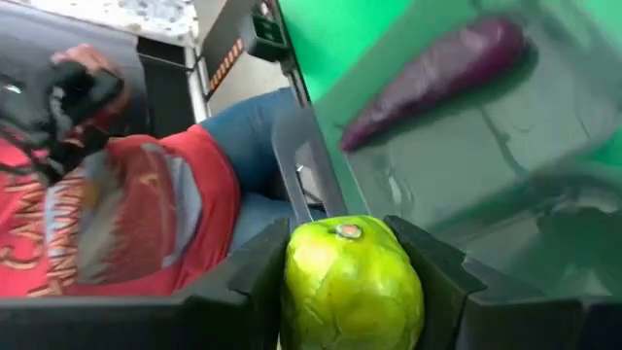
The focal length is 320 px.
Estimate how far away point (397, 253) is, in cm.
8.1
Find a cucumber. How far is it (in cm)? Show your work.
Pixel: (352, 282)
Opposite edges: (284, 282), (420, 282)
Span in pixels = 420 - 284 = 136 px
Real span: about 3.4 cm
Depth = focal length * real span / span in pixels = 320 * 3.4 / 136 = 8.0 cm
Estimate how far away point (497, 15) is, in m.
0.217
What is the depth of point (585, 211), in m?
0.188
